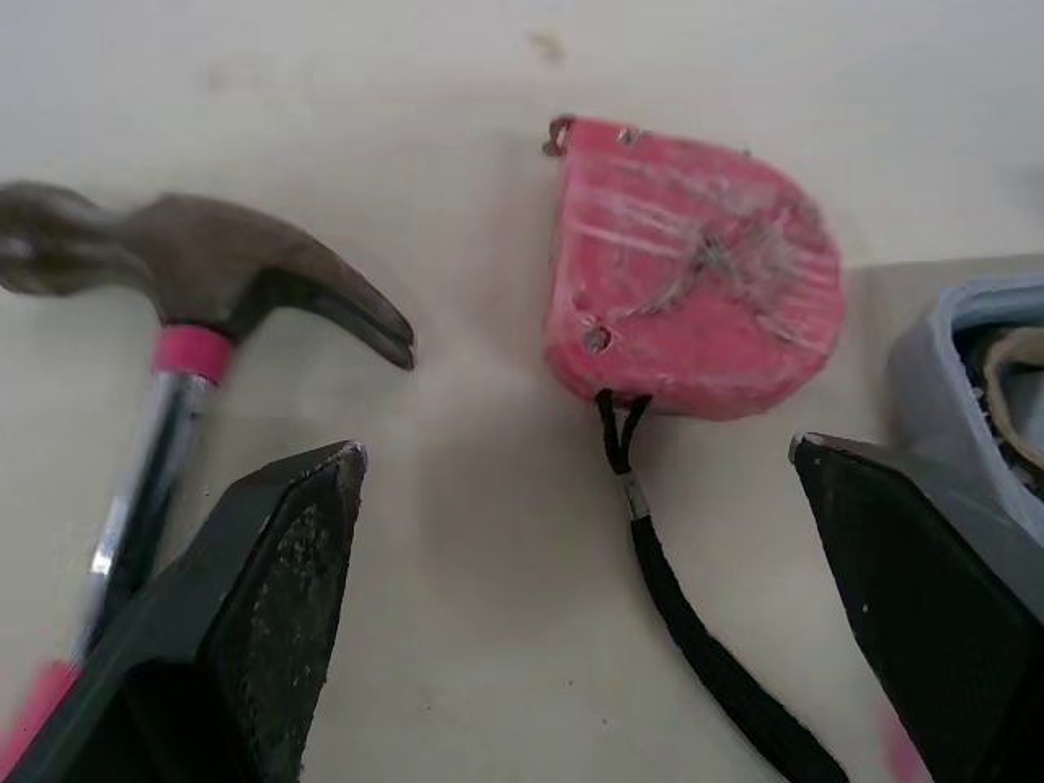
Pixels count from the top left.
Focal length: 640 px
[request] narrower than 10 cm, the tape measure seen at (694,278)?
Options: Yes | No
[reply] Yes
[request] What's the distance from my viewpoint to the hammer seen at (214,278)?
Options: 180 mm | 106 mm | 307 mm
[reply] 106 mm
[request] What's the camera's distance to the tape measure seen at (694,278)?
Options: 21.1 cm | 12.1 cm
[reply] 12.1 cm
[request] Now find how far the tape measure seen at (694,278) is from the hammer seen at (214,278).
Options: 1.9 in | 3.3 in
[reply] 3.3 in
